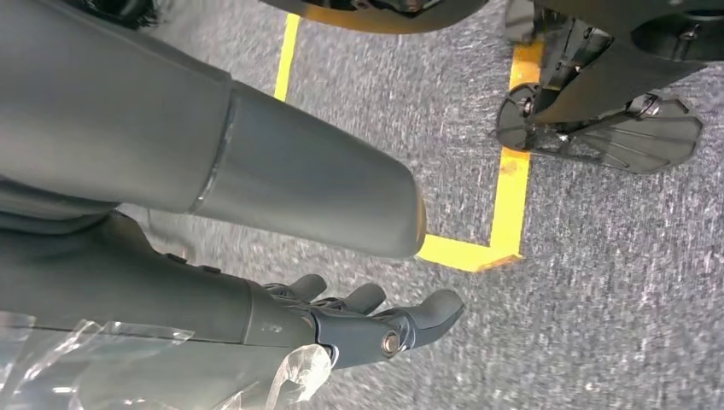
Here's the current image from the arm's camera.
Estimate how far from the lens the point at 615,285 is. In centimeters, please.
19cm

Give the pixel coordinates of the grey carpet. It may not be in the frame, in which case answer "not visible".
614,282

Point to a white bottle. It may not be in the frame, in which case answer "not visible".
not visible

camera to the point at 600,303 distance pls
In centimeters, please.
19cm

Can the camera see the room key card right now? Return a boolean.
false

